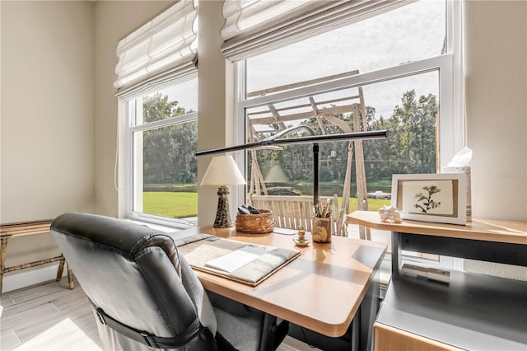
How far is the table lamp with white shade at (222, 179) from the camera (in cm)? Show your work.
Edge pixels: (235, 160), (213, 227)
Real size ≈ 37.7 cm
Size in the image = sqrt((235 - 213)^2 + (227 - 160)^2) = 71 px
Focal length ≈ 250 px
Depth = focal length * real size / size in the image = 250 * 37.7 / 71 = 132.7 cm
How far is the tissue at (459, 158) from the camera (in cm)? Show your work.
Edge pixels: (468, 147), (452, 167)
Real size ≈ 9.1 cm
Size in the image = sqrt((468 - 452)^2 + (167 - 147)^2) = 26 px
Depth = focal length * real size / size in the image = 250 * 9.1 / 26 = 87.5 cm
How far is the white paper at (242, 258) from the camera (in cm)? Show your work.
Edge pixels: (205, 265), (271, 248)
Real size ≈ 24.0 cm
Size in the image = sqrt((271 - 205)^2 + (265 - 248)^2) = 68 px
Depth = focal length * real size / size in the image = 250 * 24.0 / 68 = 88.2 cm
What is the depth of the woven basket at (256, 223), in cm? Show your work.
Edge pixels: (235, 222), (273, 222)
Real size ≈ 19.2 cm
Size in the image = 273 - 235 = 38 px
Depth = focal length * real size / size in the image = 250 * 19.2 / 38 = 126.3 cm
